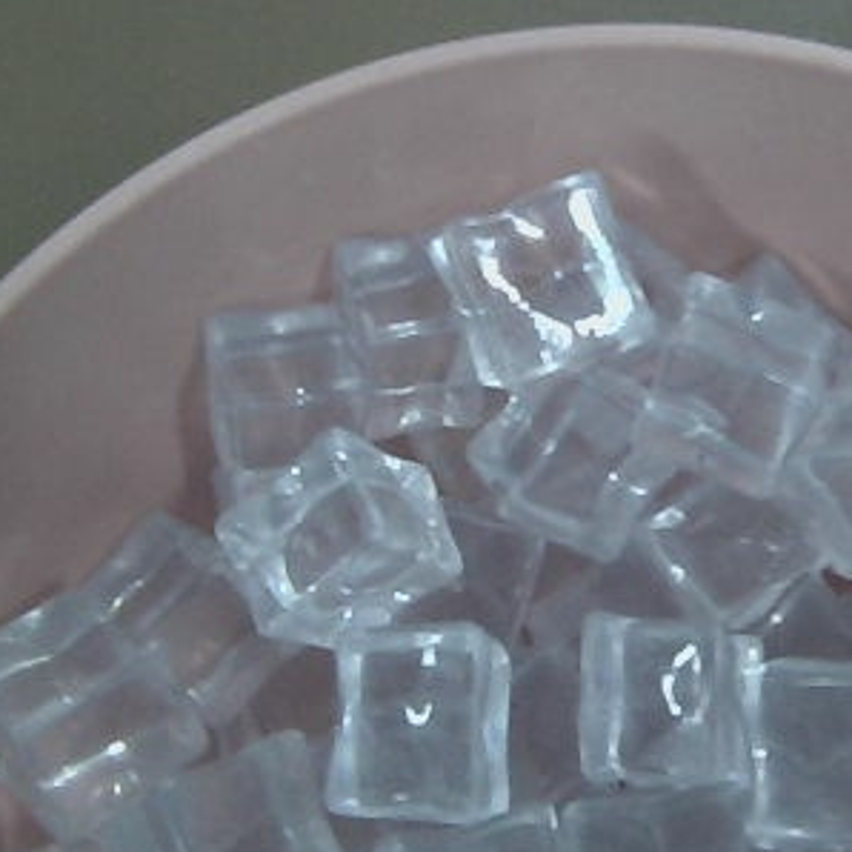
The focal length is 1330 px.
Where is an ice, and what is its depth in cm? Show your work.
Position in the image: (659, 699)
Edge pixels: (661, 621), (661, 787)
Apparent size = 787 - 621 = 166 px
Physical size ≈ 2.2 cm
Depth = focal length · physical size / apparent size = 1330 · 2.2 / 166 = 17.6 cm
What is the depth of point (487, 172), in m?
0.190
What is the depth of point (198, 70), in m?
0.293
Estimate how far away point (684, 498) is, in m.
0.193
